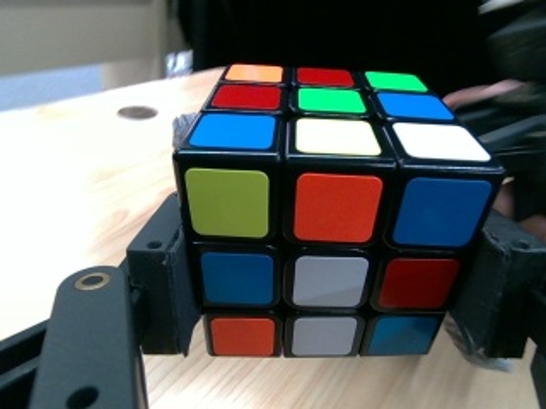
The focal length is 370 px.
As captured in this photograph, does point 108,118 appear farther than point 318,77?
Yes

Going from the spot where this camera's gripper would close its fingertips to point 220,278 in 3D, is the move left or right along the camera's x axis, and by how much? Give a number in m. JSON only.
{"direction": "left", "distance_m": 0.024}

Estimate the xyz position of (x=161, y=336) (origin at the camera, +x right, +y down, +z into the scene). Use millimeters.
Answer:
(-23, 28, 78)

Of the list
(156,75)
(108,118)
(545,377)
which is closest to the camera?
(545,377)

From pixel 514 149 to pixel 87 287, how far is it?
0.544ft

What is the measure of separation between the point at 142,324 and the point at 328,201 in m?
0.04

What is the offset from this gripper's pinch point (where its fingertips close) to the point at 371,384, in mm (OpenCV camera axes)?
(43, 94, 93)

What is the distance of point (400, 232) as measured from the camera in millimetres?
77

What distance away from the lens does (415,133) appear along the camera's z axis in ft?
0.25

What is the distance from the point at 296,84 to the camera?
0.10 metres

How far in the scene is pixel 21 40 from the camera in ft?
4.47

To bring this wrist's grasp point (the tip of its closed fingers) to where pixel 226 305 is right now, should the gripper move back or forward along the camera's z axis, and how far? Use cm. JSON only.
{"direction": "back", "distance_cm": 2.2}

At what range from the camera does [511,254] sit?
0.228ft

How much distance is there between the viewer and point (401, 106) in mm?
87

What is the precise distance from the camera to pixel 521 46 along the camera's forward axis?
7.32 inches

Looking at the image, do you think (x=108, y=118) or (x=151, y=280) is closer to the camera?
(x=151, y=280)

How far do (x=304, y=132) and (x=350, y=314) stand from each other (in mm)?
46

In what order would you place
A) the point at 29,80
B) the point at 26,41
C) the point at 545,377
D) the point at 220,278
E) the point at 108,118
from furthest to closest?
1. the point at 29,80
2. the point at 26,41
3. the point at 108,118
4. the point at 220,278
5. the point at 545,377

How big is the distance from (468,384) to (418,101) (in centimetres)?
19.5

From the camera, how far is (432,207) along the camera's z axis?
7.3 centimetres

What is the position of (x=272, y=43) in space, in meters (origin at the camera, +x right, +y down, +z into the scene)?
(-0.003, -0.614, 1.407)

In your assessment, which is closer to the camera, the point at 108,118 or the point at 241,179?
the point at 241,179

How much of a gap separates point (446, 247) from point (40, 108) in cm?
49.8

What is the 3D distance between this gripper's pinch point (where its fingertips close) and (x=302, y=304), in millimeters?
30

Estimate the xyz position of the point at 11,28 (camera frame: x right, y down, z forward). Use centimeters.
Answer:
(-93.1, -62.9, 132.2)

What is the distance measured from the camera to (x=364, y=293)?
3.42 inches

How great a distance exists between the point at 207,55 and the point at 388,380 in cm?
148.6
